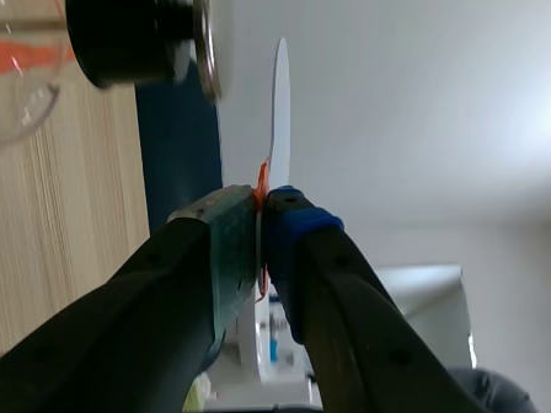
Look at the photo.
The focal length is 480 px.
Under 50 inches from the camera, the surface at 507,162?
no
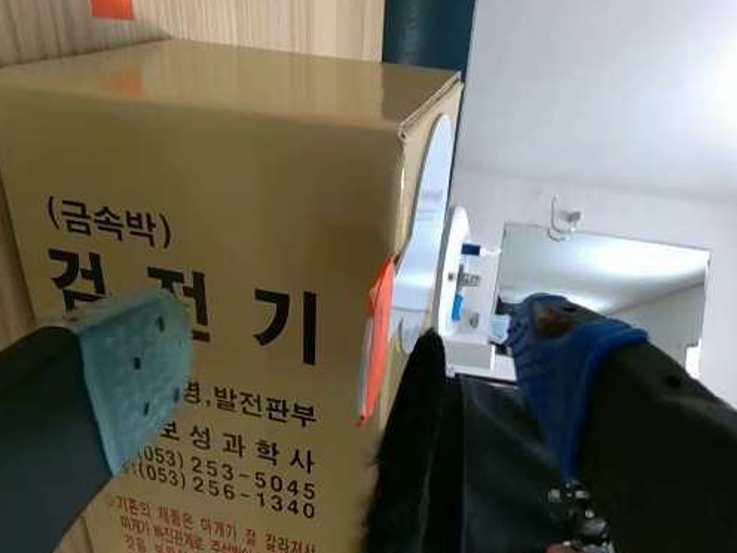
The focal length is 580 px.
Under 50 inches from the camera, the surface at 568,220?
no
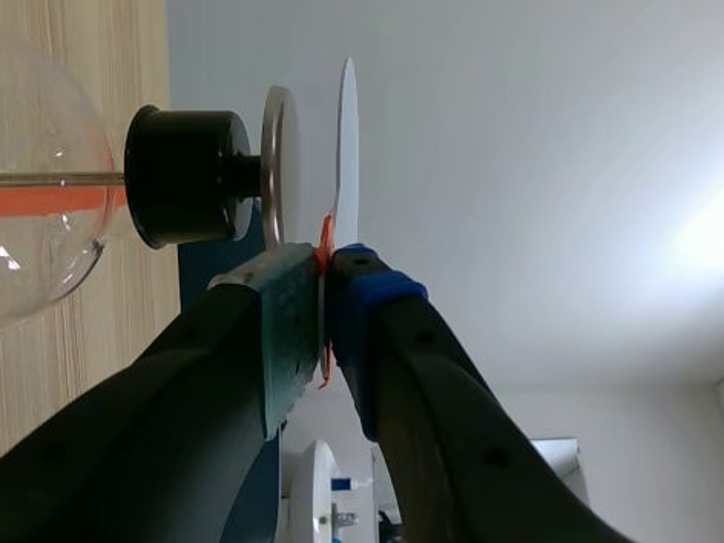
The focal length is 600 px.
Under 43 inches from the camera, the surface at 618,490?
no
